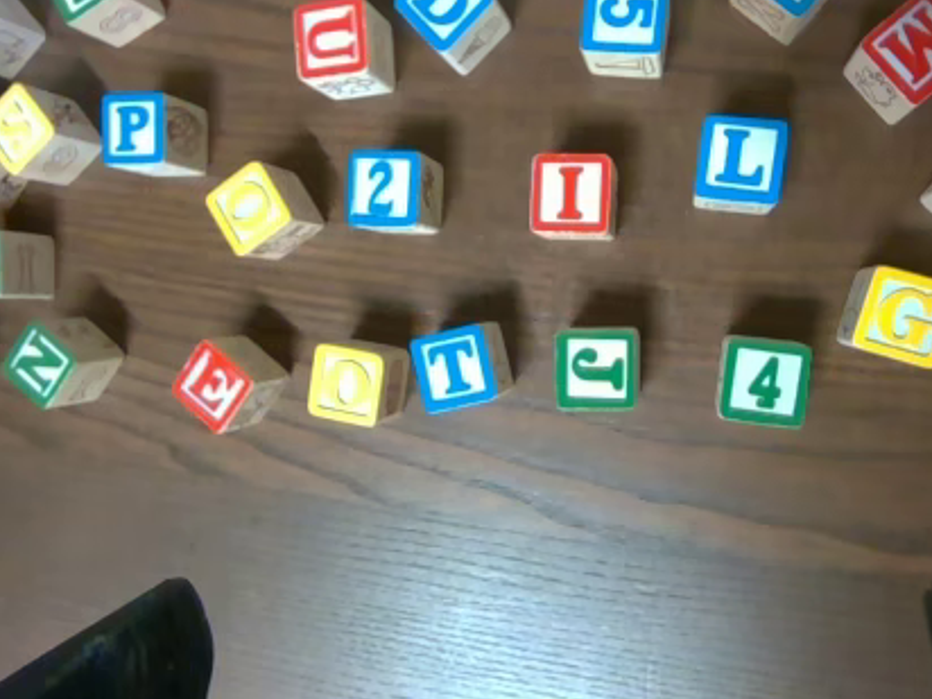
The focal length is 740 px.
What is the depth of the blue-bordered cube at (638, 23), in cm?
27.6
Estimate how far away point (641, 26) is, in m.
0.27
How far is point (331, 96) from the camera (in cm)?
31.6
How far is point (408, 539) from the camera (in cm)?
32.9
